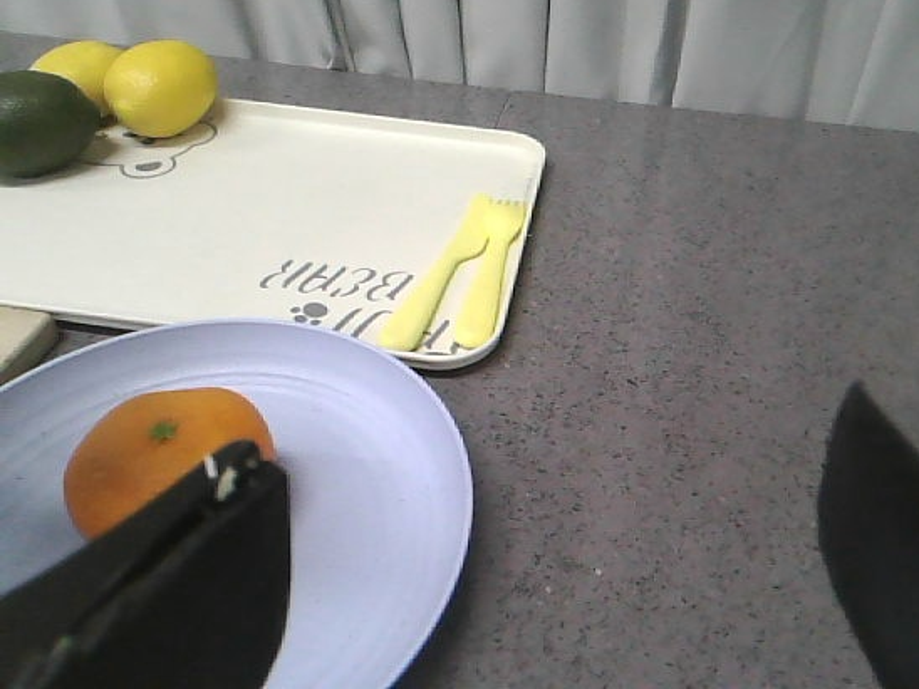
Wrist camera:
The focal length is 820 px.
Question: To avoid the plate at x=371, y=446, does the gripper go right or left?
Answer: Right

Question: How do I get the plate at x=371, y=446 to the location of the orange at x=155, y=436? Answer in camera directions: left/right, up/down, forward/back. In centimeters, please. No need to be exact.
Answer: 7 centimetres to the left, 2 centimetres up, 7 centimetres back

